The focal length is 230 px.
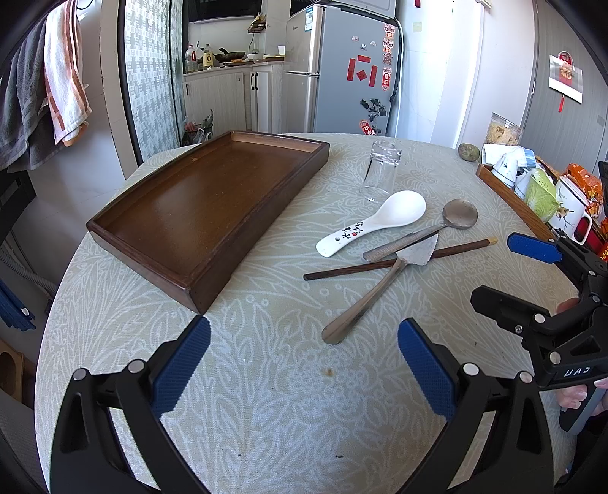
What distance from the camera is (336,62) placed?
66.6 centimetres

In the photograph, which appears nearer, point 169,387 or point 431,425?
point 169,387

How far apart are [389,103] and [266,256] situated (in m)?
1.018

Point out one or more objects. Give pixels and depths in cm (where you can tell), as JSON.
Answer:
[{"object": "white ceramic spoon", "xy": [380, 220], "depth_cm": 21.9}, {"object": "metal spoon", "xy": [455, 216], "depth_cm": 23.3}, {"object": "serrated metal server", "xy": [364, 303], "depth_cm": 16.1}, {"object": "dark wooden chopstick", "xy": [350, 269], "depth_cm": 18.0}, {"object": "empty brown wooden tray", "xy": [144, 212], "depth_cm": 21.1}, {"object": "upside-down clear glass", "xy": [380, 171]}]

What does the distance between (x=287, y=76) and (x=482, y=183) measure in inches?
39.05

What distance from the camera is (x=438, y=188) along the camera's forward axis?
0.995ft

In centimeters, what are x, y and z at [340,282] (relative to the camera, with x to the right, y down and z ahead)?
(2.9, 2.4, 17.5)

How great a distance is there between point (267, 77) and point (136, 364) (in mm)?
1440

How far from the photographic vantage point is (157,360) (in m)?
0.066

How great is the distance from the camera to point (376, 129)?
3.032ft

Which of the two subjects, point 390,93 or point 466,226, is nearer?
point 466,226

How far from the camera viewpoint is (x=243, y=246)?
18.2 cm

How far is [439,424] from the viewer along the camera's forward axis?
9.6 centimetres

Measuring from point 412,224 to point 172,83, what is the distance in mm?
1811

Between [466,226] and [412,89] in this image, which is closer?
[466,226]

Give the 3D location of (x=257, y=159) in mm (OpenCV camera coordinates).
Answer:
(-61, -127, 301)

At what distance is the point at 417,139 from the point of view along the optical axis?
835 millimetres

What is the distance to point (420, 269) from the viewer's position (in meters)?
0.187
